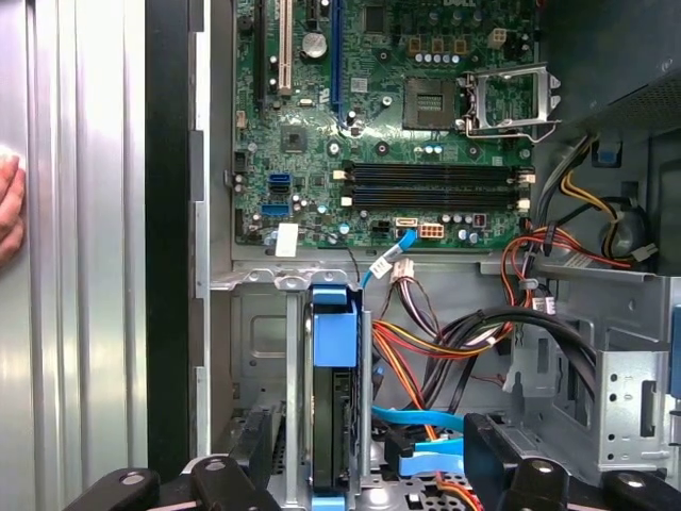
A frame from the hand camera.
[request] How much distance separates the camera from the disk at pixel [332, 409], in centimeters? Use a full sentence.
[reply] From the viewpoint of this photo, the disk at pixel [332, 409] is 21.2 cm away.
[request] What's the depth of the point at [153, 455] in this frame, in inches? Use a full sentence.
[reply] From the viewpoint of this photo, the point at [153, 455] is 7.4 in away.
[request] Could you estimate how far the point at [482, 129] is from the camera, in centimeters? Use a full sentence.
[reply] The camera is separated from the point at [482, 129] by 33.6 cm.
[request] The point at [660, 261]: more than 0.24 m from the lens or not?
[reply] Yes
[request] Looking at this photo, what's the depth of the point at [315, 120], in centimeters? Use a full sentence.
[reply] The point at [315, 120] sits 34.0 cm from the camera.
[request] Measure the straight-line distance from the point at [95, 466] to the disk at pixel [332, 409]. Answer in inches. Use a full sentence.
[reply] A straight line from the point at [95, 466] to the disk at pixel [332, 409] would be 11.0 in long.
